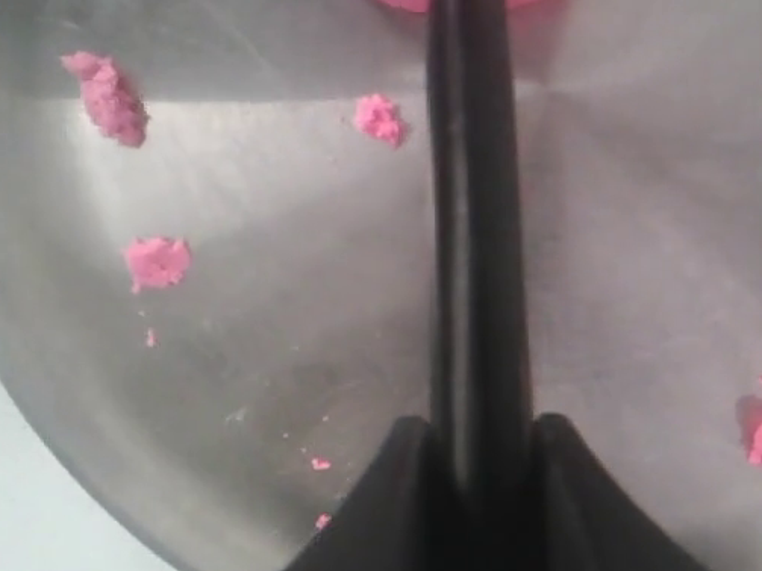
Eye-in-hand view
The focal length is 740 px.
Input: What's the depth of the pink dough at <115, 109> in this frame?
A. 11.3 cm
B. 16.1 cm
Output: B. 16.1 cm
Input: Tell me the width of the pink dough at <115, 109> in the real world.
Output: 1.1 cm
